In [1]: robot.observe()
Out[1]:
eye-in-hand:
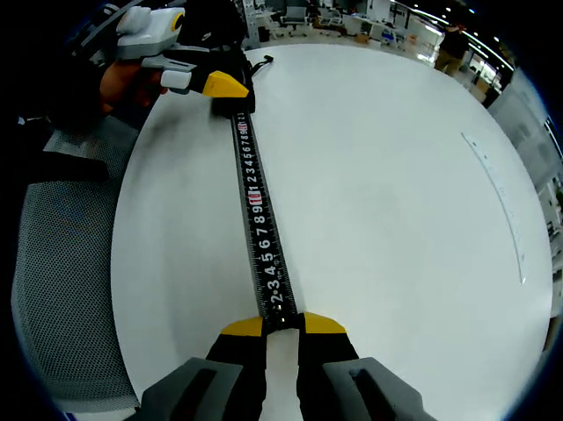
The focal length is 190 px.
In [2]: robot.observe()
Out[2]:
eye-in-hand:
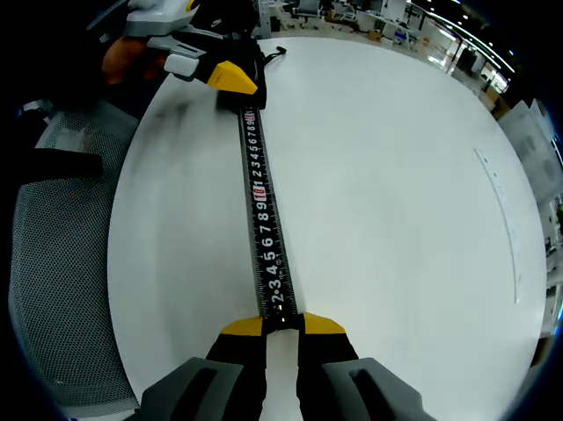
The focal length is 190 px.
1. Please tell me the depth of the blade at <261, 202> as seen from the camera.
13.5 cm
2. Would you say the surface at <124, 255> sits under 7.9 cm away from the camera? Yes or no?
no
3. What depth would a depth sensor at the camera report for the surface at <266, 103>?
18.4 cm
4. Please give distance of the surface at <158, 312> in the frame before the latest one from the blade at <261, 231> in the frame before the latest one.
12.9 cm
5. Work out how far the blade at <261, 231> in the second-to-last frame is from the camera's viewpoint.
12.8 cm
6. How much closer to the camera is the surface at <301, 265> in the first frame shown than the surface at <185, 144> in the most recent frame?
4.5 cm
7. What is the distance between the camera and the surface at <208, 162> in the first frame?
18.4 cm
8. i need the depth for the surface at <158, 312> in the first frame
13.2 cm
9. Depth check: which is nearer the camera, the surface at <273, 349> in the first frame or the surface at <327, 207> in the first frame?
the surface at <273, 349> in the first frame
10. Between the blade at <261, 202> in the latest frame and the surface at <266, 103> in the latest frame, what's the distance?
13.4 cm
